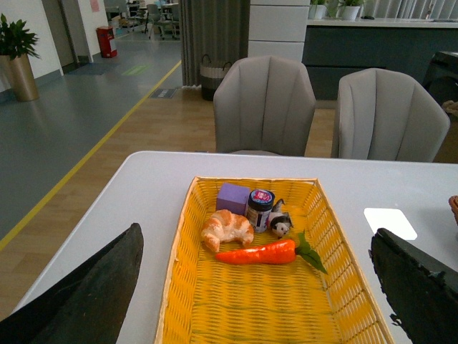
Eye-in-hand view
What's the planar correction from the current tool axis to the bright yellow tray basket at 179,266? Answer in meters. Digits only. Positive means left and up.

0.083, -0.271

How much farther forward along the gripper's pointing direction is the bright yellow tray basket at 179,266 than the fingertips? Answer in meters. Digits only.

0.234

